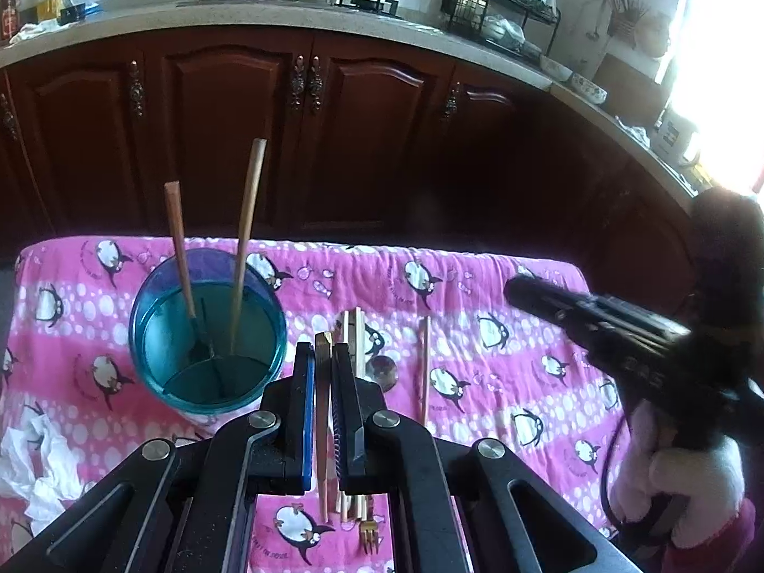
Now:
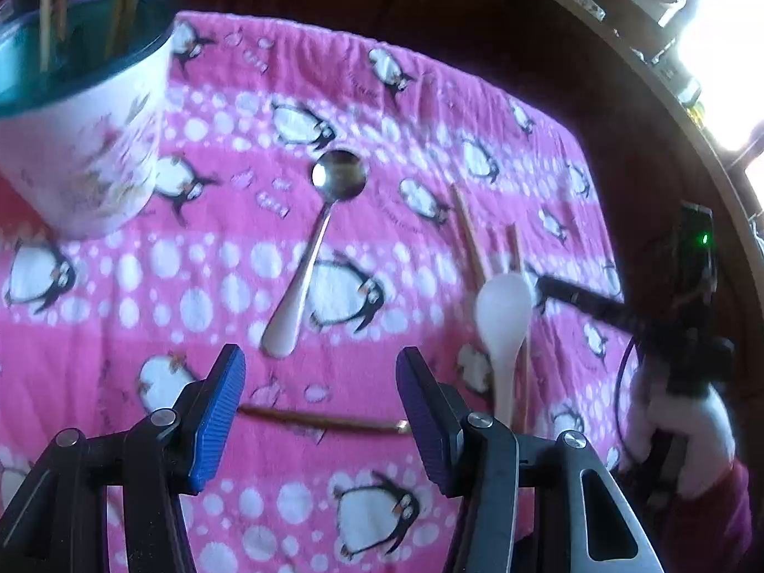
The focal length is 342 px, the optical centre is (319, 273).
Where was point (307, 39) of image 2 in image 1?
[358, 265]
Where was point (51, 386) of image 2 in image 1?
hidden
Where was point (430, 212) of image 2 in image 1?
[452, 390]
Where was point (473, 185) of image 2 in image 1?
[486, 356]
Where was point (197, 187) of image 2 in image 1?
hidden
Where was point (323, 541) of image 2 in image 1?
out of view
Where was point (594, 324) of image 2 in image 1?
[585, 439]
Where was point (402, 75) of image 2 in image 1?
[430, 279]
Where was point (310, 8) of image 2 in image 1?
[346, 154]
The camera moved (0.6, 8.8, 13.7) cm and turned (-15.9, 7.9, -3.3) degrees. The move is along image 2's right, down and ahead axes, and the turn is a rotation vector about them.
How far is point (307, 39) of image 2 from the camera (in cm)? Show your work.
In image 1: (358, 265)
Lens distortion: too large to triangulate
Estimated depth ≈ 25.1 cm
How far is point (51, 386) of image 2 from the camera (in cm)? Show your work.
In image 1: hidden, so can't triangulate
Estimated depth ≈ 13.2 cm
